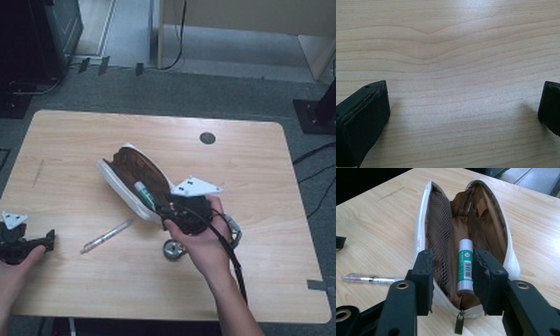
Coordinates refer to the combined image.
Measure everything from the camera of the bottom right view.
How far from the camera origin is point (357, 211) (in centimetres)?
37.1

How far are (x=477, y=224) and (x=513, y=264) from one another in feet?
0.364

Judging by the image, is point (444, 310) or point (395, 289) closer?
point (395, 289)

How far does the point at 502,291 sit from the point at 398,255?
0.239m

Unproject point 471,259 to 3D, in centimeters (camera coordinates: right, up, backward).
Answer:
(3.6, -1.2, -24.0)

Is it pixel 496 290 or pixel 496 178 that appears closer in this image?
pixel 496 290

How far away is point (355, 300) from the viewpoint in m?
0.230

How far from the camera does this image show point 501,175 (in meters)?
1.737

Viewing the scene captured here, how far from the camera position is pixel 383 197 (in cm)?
40.9

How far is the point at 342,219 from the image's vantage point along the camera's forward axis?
355 millimetres

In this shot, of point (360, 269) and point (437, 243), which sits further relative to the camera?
point (360, 269)

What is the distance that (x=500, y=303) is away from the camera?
0.079m

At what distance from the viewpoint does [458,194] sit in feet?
0.926

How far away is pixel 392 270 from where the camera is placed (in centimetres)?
26.2

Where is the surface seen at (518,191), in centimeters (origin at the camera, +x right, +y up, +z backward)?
(18.3, 15.8, -40.5)

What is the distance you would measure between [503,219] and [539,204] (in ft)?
0.812

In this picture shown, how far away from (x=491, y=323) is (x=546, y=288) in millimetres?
104
